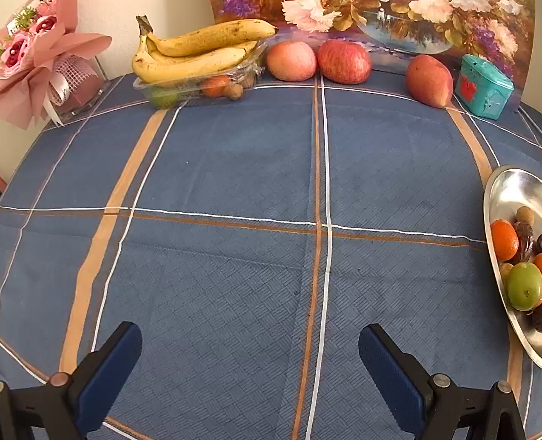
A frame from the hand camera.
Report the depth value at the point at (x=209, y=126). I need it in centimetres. about 31.2 centimetres
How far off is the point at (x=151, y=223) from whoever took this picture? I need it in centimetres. about 24.5 centimetres
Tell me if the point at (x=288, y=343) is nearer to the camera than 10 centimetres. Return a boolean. false
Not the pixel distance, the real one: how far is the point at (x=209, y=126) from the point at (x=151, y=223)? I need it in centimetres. about 14.7 centimetres
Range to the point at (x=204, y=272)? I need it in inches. about 8.4 inches
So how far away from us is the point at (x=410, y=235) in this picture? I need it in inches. about 8.4 inches
